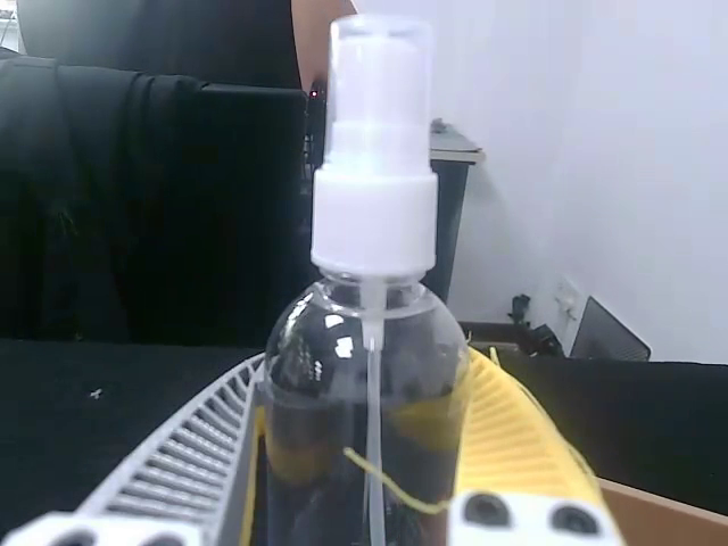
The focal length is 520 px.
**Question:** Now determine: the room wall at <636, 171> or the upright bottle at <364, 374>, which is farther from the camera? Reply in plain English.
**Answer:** Checking the room wall at <636, 171> against the upright bottle at <364, 374>, the farther from the camera turns out to be the room wall.

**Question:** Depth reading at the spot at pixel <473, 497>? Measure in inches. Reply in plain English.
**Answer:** Looking through the camera, the spot at pixel <473, 497> is about 3.0 inches away.

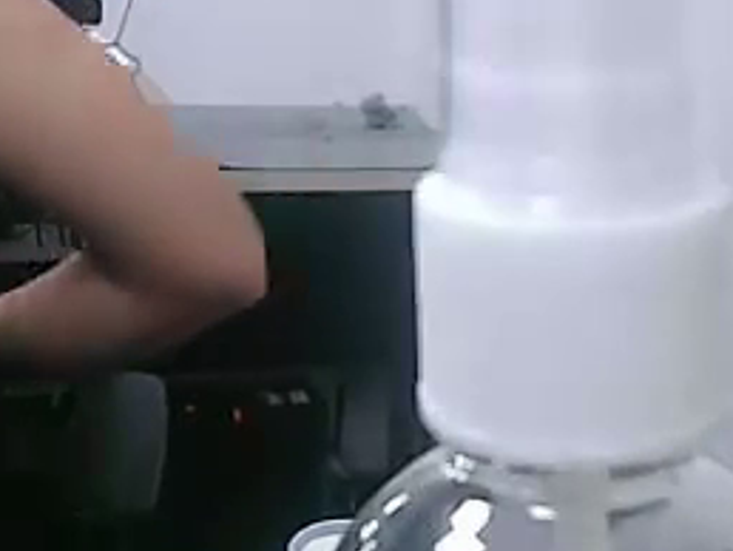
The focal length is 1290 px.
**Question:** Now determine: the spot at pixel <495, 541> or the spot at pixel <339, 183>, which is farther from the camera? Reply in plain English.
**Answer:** Checking the spot at pixel <495, 541> against the spot at pixel <339, 183>, the farther from the camera turns out to be the spot at pixel <339, 183>.

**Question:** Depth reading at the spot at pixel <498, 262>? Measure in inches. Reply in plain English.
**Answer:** Looking through the camera, the spot at pixel <498, 262> is about 3.6 inches away.

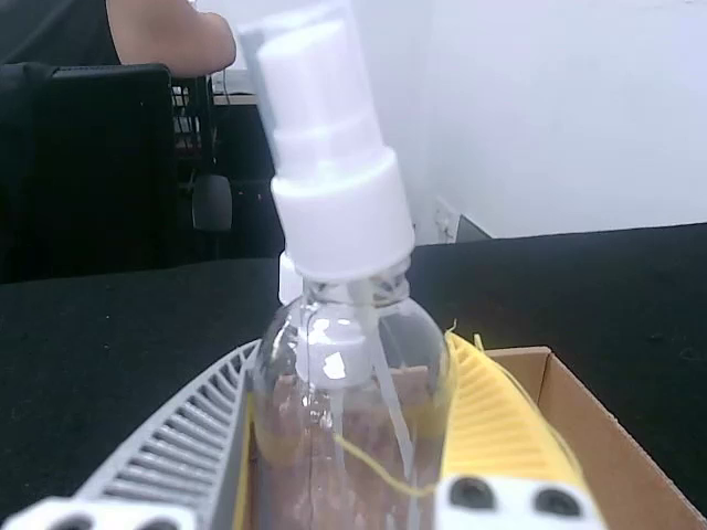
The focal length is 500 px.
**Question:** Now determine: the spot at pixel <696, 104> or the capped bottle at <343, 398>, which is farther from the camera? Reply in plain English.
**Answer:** Checking the spot at pixel <696, 104> against the capped bottle at <343, 398>, the farther from the camera turns out to be the spot at pixel <696, 104>.

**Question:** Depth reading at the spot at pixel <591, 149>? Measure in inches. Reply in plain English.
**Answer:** Looking through the camera, the spot at pixel <591, 149> is about 39.1 inches away.

